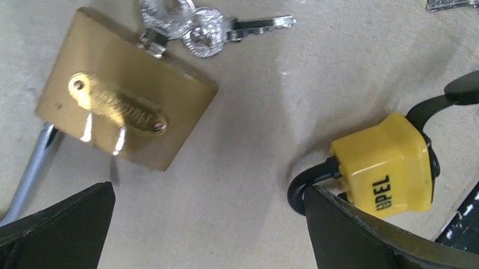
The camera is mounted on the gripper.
> To tow the brass padlock toward the nearer side edge of the picture, do you pull it left?
A: yes
B: no
A
> Suppose the image were accidentally flipped left-to-right. On which side of centre would the brass padlock then be, left or right?
A: left
B: right
B
